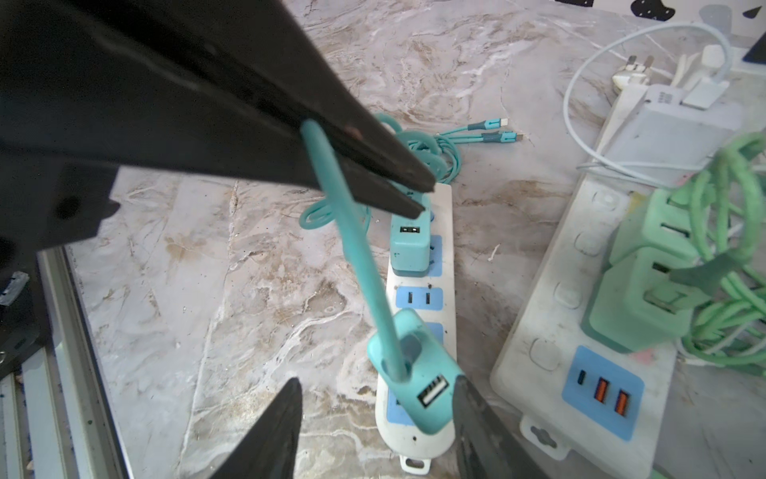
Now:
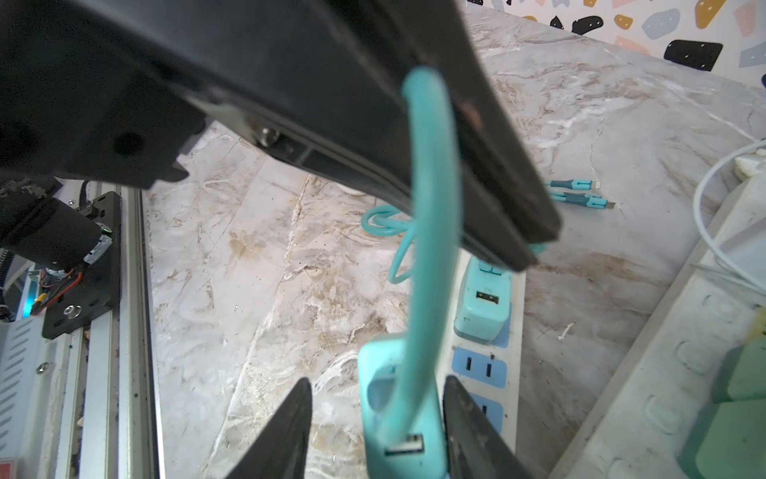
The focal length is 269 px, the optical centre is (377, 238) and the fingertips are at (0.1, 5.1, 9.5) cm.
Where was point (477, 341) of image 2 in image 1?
[414, 276]
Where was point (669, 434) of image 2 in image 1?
[573, 308]
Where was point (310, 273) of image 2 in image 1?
[256, 258]
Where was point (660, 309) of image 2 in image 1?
[564, 215]
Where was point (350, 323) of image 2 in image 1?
[302, 294]
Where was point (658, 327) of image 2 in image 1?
[561, 228]
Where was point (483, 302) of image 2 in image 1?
[408, 234]
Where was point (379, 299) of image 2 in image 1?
[327, 266]
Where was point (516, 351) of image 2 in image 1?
[450, 276]
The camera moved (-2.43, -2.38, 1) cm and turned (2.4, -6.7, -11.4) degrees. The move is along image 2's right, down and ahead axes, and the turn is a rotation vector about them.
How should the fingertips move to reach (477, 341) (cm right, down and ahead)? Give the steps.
Same point in image 1: (414, 276)
Lens distortion: small, but non-square pixels can throw off triangulation
Depth by eye ≈ 18.3 cm
Right of the camera ≈ 6.8 cm
Down from the camera ≈ 6.6 cm
Offset = (right, down, depth) − fingertips = (6.8, 6.6, 18.3) − (0.1, 5.1, 9.5) = (6.7, 1.5, 8.8) cm
Between the fingers? no
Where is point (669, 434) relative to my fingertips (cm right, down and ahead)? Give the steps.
Same point in image 1: (573, 308)
Lens distortion: small
With the camera's turn undone = (573, 308) rotated by (-2.4, 6.7, 11.4) degrees = (608, 373)
Shift in x = 608 − 669 = -61 px
Pixels from centre = 608 − 377 = 231 px
Depth = (focal length × move right − pixels from centre × move ahead) ÷ shift = (269 × (-2.43) − 231 × 1) ÷ (-61) = (-653.67 − 231) ÷ (-61) = -884.67 ÷ (-61) = 14.5 cm
Right of the camera ≈ 15.9 cm
Down from the camera ≈ 9.9 cm
Offset = (right, down, depth) − fingertips = (15.9, 9.9, 14.5) − (0.1, 5.1, 9.5) = (15.8, 4.8, 5.0) cm
Between the fingers? no
